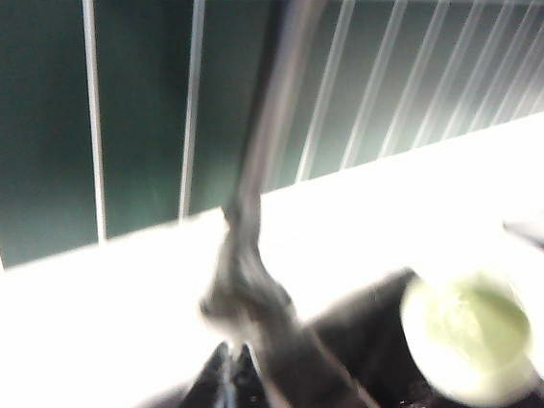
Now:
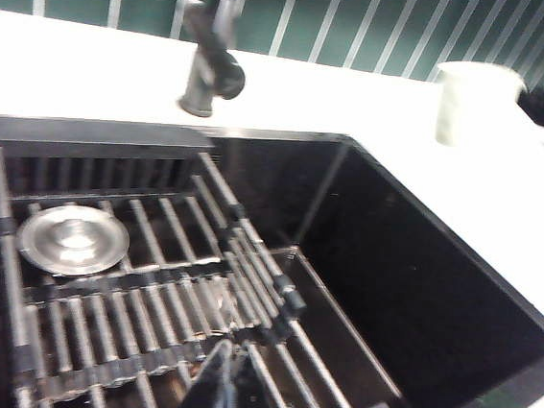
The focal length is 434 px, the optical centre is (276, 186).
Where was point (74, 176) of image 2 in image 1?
out of view
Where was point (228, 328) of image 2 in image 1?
out of view
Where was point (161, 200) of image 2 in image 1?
out of view
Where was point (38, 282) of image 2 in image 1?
out of view
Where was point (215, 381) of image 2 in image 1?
on the gripper
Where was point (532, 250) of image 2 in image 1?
out of view
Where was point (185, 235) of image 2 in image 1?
out of view
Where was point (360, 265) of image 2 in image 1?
out of view
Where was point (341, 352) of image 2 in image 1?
out of view
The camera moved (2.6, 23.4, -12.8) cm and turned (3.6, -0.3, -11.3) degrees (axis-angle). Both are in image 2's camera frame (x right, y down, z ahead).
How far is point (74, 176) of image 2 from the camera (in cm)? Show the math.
Match in image 1: out of view, so can't triangulate
Estimated depth ≈ 42.5 cm
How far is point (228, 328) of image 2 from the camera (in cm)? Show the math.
Match in image 1: out of view, so can't triangulate
Estimated depth ≈ 38.4 cm
